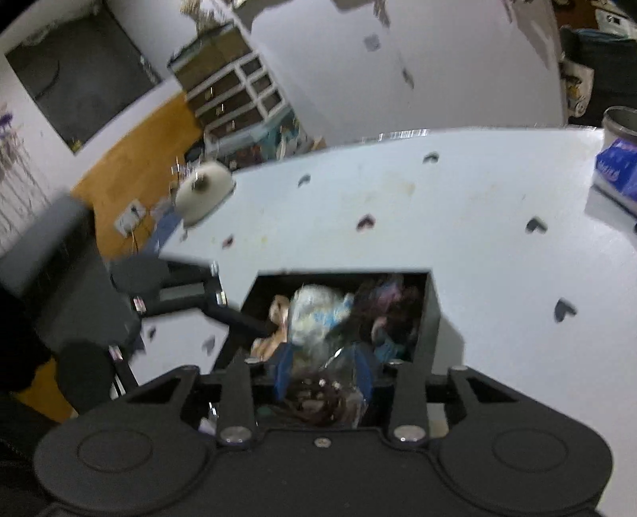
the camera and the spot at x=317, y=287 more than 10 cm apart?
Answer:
yes
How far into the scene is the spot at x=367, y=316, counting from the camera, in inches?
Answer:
I'd estimate 10.1 in.
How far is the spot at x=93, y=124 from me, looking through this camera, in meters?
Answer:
Approximately 0.950 m.
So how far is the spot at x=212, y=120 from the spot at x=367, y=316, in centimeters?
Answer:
I get 124.7 cm.
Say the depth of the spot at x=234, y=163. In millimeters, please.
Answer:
The camera is 1165 mm from the spot at x=234, y=163.
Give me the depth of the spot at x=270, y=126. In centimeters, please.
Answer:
The depth is 110.2 cm.
